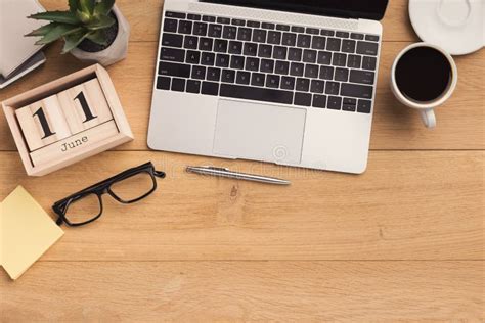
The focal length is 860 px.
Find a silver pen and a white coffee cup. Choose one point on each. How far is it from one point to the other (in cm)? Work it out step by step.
Silver pen: at (235, 175), depth ≈ 108.4 cm
White coffee cup: at (431, 103), depth ≈ 104.7 cm
Gap in the image plane ≈ 25.5 cm
Depth gap = 108.4 - 104.7 = 3.7 cm
Total distance = sqrt(gap in the image plane^2 + depth gap^2) = sqrt(25.5^2 + 3.7^2) = 25.8 cm
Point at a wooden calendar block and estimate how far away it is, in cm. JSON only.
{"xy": [75, 143], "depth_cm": 105.1}
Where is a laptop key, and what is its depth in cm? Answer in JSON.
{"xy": [256, 94], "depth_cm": 108.9}
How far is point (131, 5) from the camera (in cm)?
110.7
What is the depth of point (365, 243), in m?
1.089
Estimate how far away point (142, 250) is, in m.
1.090
